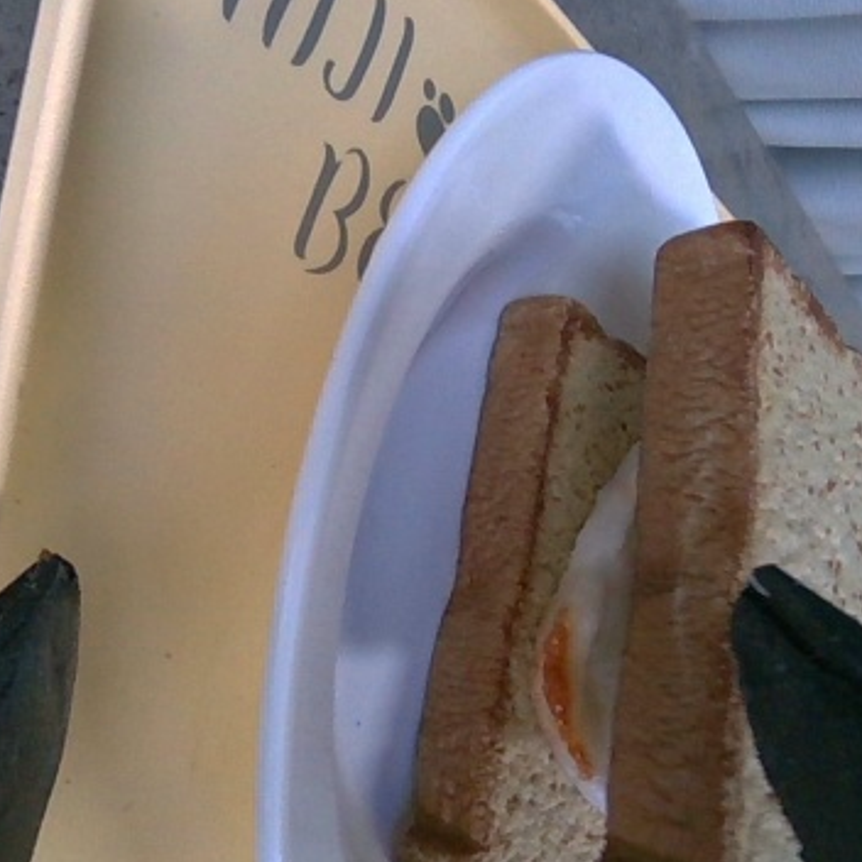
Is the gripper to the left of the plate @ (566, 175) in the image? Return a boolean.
True
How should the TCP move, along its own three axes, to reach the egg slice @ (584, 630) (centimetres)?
4.0 centimetres to the right; 5.7 centimetres down; 5.3 centimetres forward.
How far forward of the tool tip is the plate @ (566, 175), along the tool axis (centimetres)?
9.4 centimetres.
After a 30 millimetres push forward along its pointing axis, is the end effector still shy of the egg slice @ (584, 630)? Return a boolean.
True
